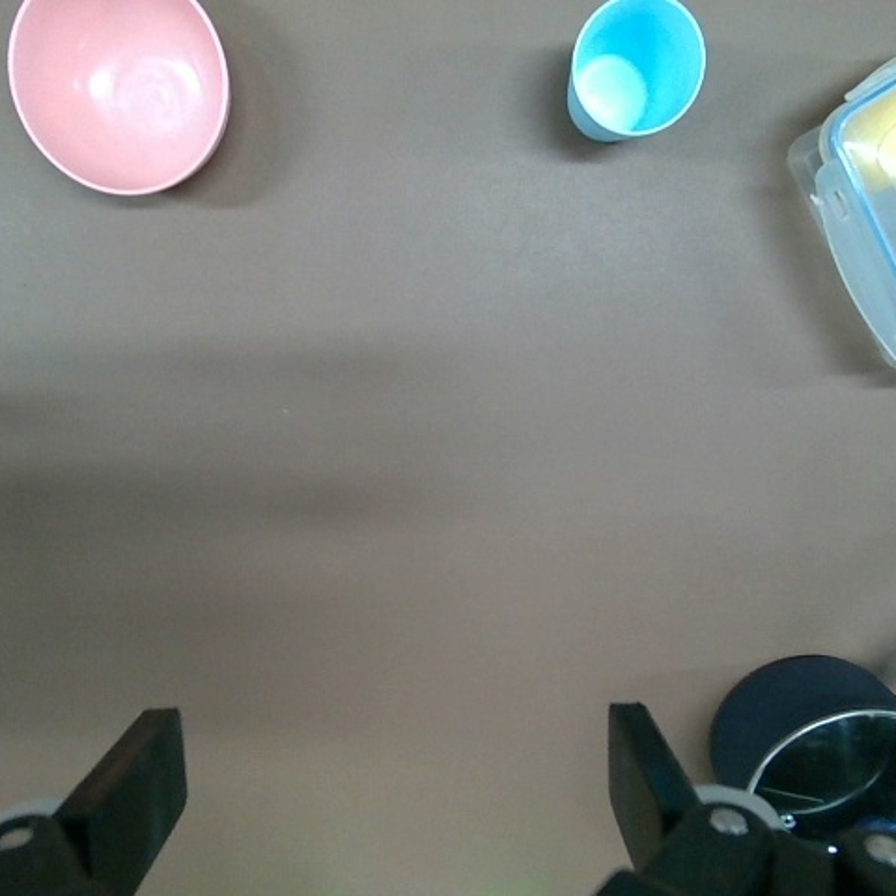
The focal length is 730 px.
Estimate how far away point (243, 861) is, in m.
0.637
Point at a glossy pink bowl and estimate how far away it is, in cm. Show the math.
Position in the image: (120, 88)
Edges: (14, 98), (228, 98)
Apparent span = 228 - 14 = 214 px
Real span ≈ 13.1 cm
Distance from the camera = focal length × real span / apparent span = 730 × 13.1 / 214 = 44.7 cm
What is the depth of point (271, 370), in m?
0.534
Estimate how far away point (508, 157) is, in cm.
49.9
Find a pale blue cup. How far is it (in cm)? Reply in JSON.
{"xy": [639, 56], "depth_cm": 46.8}
